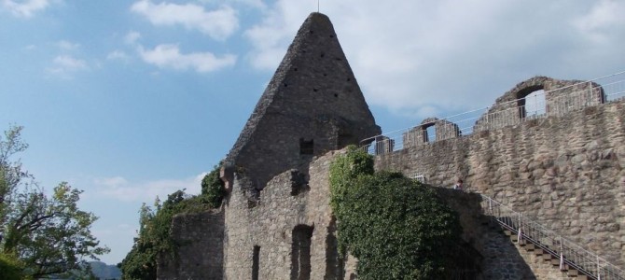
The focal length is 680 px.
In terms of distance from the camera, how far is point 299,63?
98.4ft

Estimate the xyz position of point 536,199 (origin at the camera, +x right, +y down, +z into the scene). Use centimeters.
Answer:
(605, 160, 1834)

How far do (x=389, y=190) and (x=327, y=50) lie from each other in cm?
1558

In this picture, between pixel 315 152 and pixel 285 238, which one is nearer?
pixel 285 238

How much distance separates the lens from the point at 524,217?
58.4 ft

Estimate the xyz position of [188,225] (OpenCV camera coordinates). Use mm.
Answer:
(-4874, 3366, 26812)

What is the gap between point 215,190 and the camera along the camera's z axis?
27516 mm

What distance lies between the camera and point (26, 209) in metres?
29.5

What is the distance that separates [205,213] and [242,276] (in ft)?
12.9

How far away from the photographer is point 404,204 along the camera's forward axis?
1605cm

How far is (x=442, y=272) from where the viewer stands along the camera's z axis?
15297 millimetres

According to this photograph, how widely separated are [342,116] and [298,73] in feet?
8.98

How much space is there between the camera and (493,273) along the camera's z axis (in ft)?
55.8

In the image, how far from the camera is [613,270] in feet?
52.1

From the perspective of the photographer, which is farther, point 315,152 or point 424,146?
point 315,152

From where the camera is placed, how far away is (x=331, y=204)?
18359 mm

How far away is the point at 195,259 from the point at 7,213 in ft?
29.3

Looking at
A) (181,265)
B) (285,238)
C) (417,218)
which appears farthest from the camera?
(181,265)

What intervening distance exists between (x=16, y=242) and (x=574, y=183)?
21.6m

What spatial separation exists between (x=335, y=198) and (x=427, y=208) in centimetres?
312

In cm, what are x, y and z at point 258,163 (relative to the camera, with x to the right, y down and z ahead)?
(-216, 96, 2744)

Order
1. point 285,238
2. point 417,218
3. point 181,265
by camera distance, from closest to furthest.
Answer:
1. point 417,218
2. point 285,238
3. point 181,265

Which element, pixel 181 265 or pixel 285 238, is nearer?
pixel 285 238
